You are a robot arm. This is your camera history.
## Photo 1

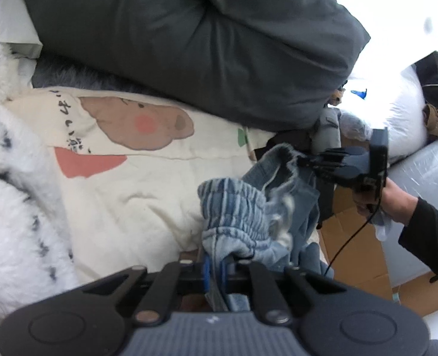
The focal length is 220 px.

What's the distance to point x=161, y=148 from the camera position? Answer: 30.8 cm
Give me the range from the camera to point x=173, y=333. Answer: 4.9 cm
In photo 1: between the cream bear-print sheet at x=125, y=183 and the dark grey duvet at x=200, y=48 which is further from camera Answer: The dark grey duvet
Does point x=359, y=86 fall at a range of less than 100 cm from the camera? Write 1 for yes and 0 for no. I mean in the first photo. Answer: 1
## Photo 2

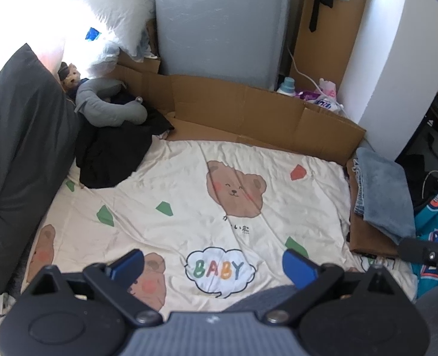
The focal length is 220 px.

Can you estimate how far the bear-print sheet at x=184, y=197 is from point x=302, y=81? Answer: 73.0 cm
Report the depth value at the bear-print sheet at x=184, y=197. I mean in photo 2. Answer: 67.7 cm
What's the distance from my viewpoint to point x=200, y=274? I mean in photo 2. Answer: 54.5 cm
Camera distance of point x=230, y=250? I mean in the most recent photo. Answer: 59.2 cm
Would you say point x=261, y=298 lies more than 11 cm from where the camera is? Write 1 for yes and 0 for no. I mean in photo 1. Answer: 0
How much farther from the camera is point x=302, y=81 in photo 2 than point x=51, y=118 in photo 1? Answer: 72.0 cm
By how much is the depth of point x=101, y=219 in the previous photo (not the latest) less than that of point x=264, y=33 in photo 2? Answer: 43.6 cm
